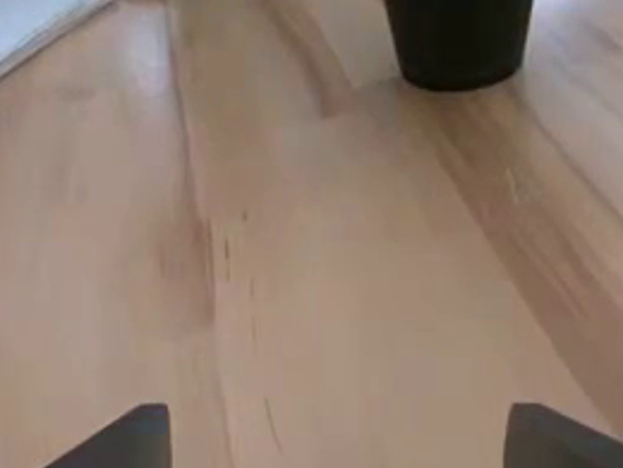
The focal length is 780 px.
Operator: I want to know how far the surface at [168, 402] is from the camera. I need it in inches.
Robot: 10.5 inches
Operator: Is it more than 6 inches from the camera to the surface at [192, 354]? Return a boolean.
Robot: True
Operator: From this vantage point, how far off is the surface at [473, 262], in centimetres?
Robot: 30.2 centimetres
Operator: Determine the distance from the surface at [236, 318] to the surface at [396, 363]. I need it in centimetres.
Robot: 6.7 centimetres
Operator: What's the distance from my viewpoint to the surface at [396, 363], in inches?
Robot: 10.5 inches
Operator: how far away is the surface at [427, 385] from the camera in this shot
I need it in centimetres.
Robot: 25.6 centimetres
